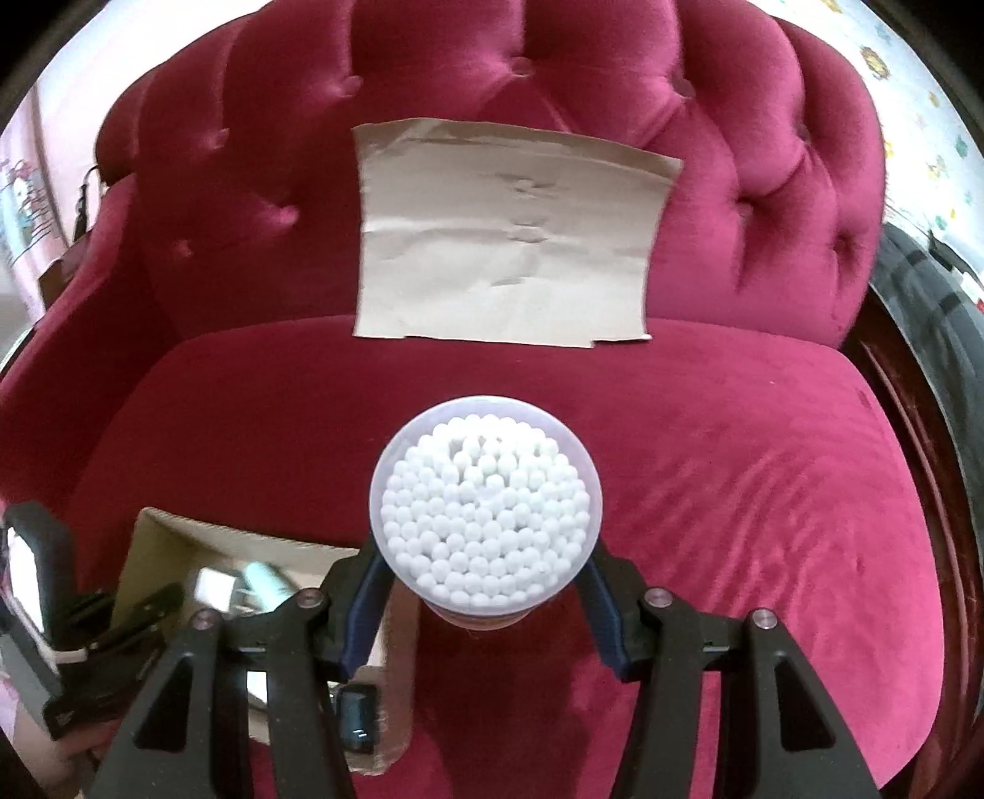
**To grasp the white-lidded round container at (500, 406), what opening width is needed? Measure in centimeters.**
around 5.6cm

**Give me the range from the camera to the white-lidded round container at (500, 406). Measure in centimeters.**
around 9.8cm

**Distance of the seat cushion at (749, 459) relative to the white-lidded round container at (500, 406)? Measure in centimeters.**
around 28.0cm

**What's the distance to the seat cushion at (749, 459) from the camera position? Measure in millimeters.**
around 264mm

